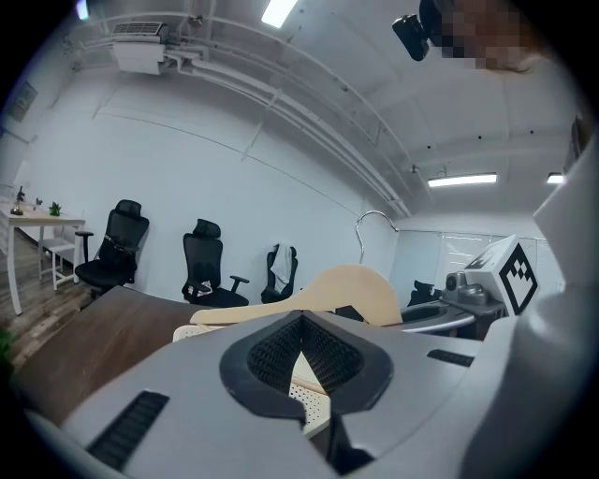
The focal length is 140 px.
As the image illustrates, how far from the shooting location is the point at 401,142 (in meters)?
2.138

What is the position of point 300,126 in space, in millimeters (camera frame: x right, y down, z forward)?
(19, -1543, 1590)

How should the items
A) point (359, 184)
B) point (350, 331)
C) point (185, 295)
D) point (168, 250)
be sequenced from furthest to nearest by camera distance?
1. point (359, 184)
2. point (168, 250)
3. point (185, 295)
4. point (350, 331)

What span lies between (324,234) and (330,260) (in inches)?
18.73

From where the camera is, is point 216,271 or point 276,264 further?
point 276,264

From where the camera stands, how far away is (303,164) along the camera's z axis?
6.762 feet

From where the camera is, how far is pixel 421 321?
0.331 ft

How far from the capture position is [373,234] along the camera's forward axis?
3.045 meters

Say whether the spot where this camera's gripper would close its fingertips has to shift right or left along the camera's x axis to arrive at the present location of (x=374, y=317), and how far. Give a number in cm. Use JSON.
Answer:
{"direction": "right", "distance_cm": 6.9}

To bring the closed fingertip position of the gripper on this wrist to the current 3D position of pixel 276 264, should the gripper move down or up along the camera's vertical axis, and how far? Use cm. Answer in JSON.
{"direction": "down", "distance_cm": 22.8}

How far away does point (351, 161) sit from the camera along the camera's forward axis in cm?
198.4

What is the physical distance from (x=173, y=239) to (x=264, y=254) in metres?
1.126

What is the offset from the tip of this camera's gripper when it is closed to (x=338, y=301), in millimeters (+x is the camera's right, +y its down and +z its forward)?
(32, 8, 27)

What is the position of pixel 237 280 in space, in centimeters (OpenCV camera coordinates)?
(-68.9, 42.5, 147.2)

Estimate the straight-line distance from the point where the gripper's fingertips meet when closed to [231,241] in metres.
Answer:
1.748

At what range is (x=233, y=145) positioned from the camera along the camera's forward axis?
60.53 inches

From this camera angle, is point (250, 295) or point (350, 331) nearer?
point (350, 331)

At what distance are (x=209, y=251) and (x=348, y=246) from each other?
7.474 feet

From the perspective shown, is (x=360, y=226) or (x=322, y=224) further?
(x=360, y=226)

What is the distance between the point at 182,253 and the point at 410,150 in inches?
168.09

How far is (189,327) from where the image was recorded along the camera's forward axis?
0.219m

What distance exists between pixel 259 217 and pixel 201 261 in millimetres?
874

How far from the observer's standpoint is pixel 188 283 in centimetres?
96.3

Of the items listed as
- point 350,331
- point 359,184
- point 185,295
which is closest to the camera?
point 350,331

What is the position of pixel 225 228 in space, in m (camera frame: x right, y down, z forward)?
(-0.896, -0.160, 1.593)

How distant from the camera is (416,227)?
283.2 centimetres

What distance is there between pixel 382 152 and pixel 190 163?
3.045 meters
